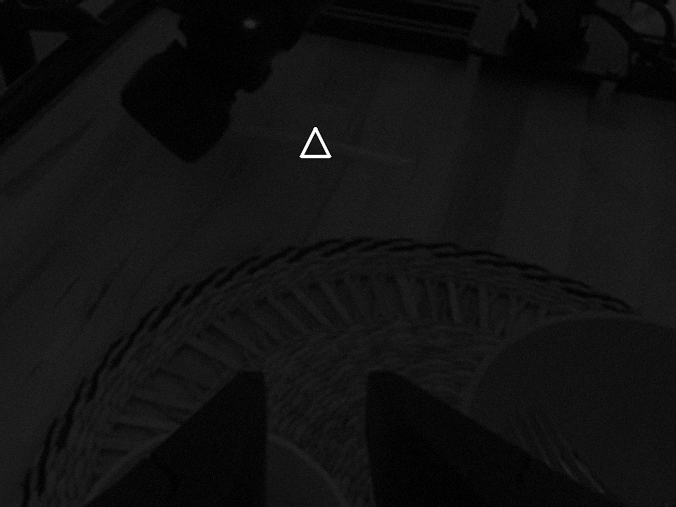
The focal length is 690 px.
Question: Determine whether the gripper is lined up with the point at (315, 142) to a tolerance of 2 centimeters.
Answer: No.

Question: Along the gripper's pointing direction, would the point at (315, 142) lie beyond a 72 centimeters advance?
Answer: No.

